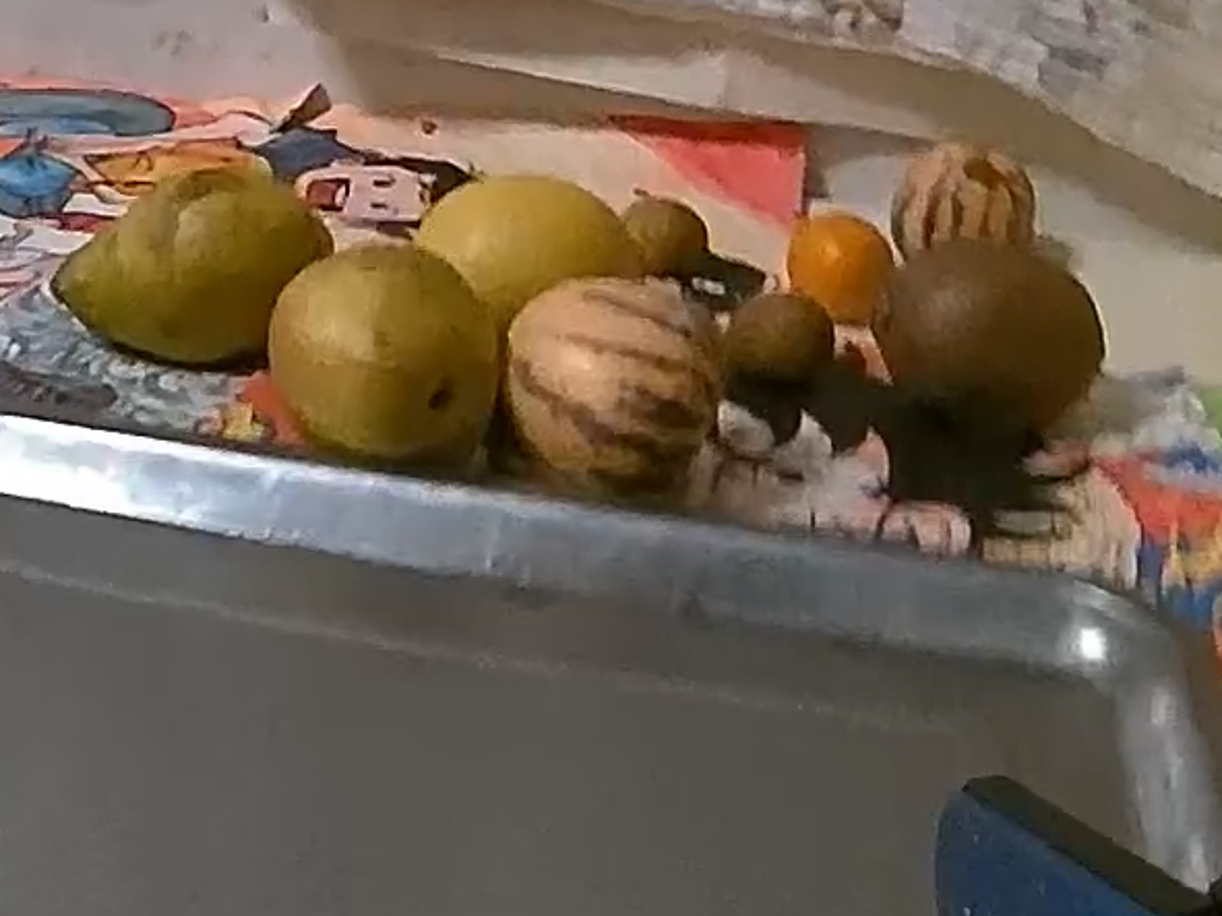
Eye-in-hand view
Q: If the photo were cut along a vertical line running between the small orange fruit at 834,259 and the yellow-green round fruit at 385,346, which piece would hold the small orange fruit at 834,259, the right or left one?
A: Right
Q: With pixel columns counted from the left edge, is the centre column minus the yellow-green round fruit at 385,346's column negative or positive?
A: Positive
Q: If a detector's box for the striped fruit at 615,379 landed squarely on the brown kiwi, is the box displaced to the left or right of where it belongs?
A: Right
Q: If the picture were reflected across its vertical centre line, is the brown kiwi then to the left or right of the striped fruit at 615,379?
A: Left
